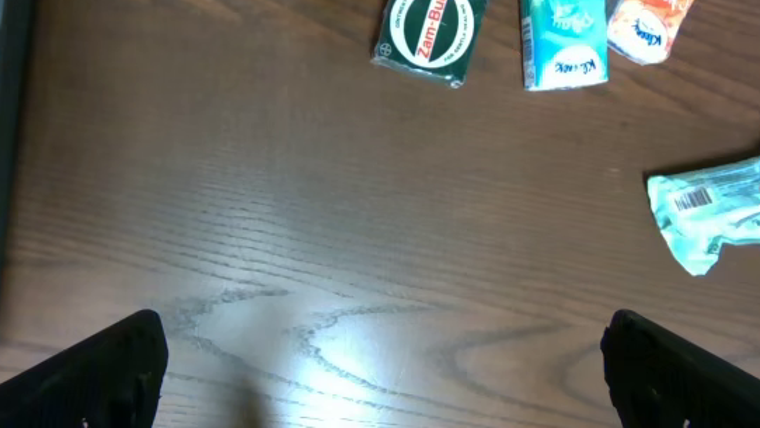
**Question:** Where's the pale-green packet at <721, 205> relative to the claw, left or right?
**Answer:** right

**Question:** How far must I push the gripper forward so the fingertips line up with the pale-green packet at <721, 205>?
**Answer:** approx. 23.5 centimeters

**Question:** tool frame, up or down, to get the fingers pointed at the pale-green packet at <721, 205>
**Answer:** down

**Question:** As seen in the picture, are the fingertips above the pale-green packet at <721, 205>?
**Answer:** no

